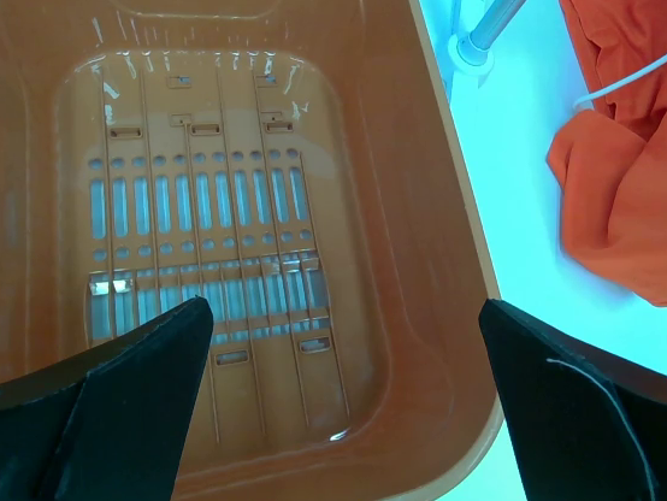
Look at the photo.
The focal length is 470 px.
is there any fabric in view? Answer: yes, on the right
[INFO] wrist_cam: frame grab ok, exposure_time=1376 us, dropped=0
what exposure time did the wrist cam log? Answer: 1376 us
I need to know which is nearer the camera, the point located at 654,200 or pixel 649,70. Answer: Between pixel 649,70 and the point located at 654,200, the nearer to the camera turns out to be the point located at 654,200.
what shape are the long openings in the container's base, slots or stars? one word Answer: slots
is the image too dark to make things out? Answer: no, it's brightly lit
